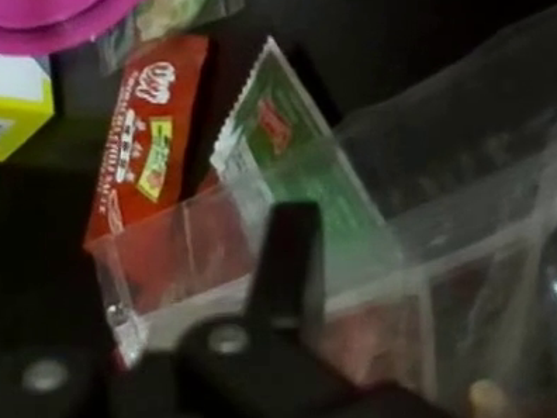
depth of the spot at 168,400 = 4.6 in.
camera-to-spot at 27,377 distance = 4.3 in.
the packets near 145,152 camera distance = 13.0 in.
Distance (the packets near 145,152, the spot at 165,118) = 0.5 in.
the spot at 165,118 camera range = 12.7 in.
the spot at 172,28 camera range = 12.8 in.
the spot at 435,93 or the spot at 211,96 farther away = The spot at 211,96.
